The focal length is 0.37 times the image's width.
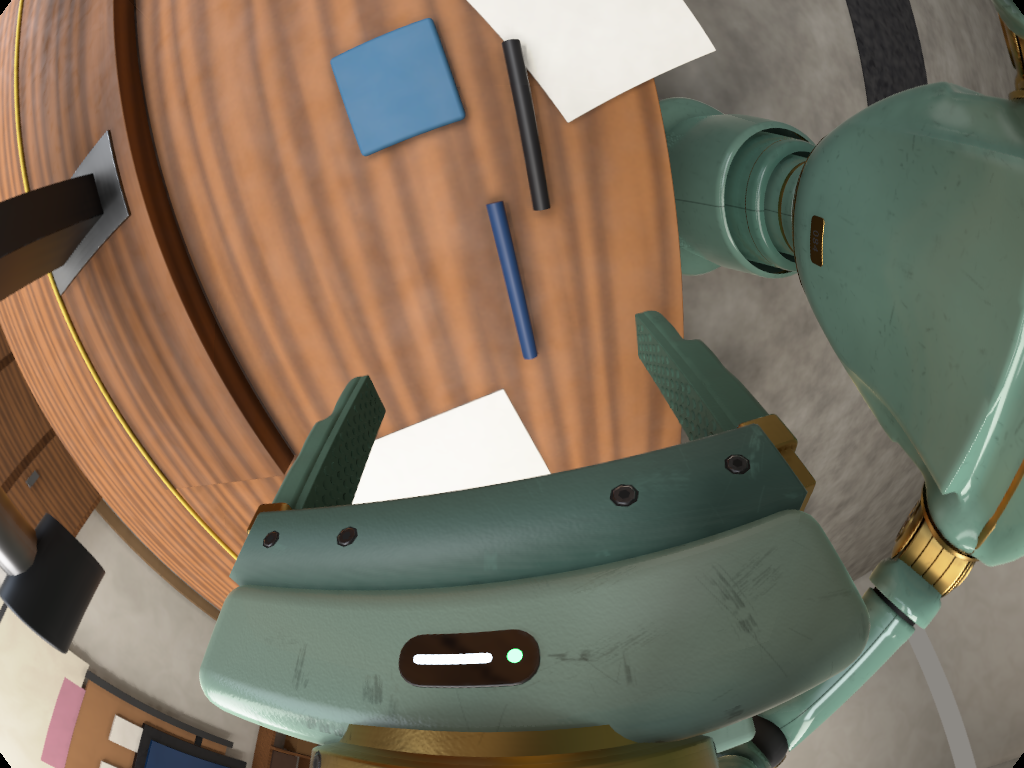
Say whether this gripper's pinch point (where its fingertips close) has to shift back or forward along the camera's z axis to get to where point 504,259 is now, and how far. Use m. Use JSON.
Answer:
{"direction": "forward", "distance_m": 0.181}

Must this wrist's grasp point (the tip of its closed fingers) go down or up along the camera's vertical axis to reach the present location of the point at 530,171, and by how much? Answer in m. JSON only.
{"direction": "up", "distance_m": 0.175}

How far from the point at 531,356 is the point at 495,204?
0.16 m

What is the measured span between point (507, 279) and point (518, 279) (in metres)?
0.01

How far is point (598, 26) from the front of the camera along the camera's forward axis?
8.82 inches

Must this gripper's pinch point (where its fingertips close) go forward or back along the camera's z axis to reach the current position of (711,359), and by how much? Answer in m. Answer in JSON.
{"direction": "back", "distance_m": 0.049}

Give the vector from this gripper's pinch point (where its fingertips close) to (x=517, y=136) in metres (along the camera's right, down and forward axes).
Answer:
(0.009, -0.210, 0.134)

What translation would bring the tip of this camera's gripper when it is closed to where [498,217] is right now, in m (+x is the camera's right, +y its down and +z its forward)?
(-0.008, -0.138, 0.160)

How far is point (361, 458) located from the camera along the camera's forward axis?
13.1 centimetres

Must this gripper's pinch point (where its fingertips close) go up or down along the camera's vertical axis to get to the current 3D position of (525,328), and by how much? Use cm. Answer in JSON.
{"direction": "up", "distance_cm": 4.7}

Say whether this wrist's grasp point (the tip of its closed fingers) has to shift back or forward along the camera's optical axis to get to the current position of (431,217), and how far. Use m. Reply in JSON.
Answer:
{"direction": "forward", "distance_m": 0.171}

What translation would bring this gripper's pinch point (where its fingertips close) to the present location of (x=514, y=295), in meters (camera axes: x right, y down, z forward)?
(0.006, -0.076, 0.200)

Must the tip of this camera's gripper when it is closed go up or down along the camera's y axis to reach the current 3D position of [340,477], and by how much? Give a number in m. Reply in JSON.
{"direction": "down", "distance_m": 0.038}

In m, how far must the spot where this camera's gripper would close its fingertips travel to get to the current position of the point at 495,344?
0.25

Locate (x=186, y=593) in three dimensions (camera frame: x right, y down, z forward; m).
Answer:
(-3.366, 2.166, 2.470)

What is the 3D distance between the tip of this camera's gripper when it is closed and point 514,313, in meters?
0.22

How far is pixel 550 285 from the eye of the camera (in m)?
0.36

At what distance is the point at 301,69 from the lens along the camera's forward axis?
0.756 ft

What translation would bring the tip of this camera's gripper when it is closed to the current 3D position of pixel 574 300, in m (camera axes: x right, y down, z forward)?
(0.067, -0.076, 0.220)

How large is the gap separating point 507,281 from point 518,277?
0.01 m
